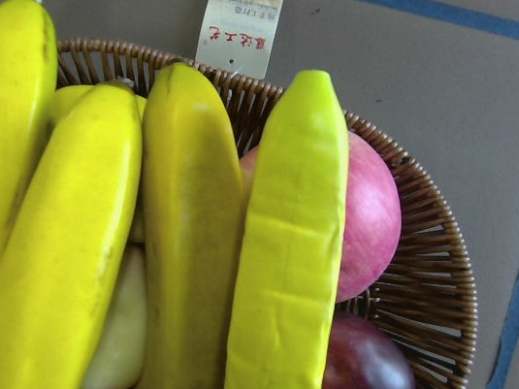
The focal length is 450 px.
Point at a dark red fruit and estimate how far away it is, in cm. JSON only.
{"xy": [365, 382], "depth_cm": 20.3}
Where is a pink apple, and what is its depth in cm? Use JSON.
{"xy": [373, 217], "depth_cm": 18.1}
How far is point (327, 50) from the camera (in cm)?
26.5
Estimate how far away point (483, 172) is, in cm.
26.2
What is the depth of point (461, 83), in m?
0.263
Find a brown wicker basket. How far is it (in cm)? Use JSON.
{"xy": [432, 266], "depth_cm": 23.1}
